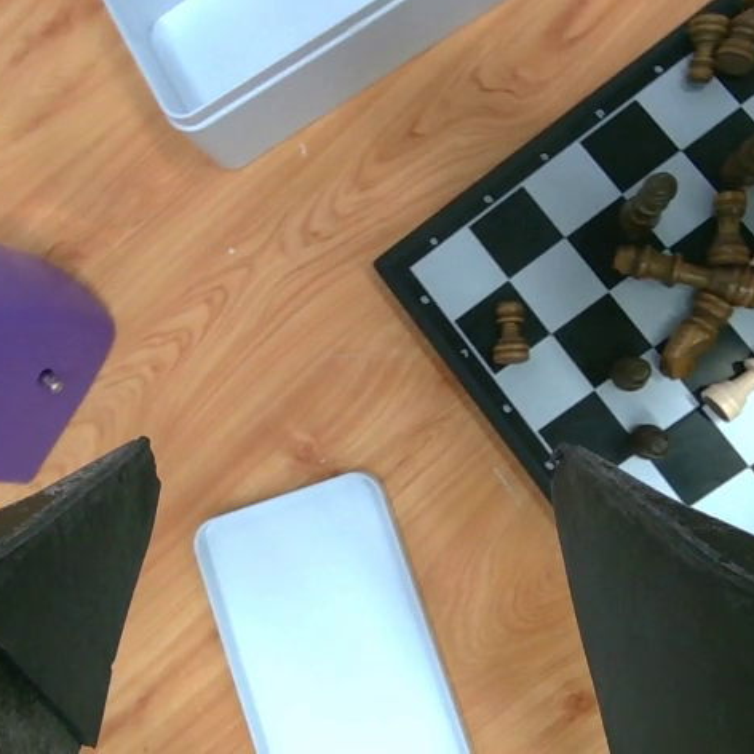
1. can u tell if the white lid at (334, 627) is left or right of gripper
left
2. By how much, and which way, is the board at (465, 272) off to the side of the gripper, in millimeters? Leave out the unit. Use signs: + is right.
50
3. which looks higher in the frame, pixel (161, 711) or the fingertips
the fingertips
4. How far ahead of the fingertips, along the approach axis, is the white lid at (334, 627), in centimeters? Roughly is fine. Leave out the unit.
4
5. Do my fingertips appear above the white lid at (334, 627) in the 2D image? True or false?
true
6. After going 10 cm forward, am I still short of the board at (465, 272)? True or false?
true
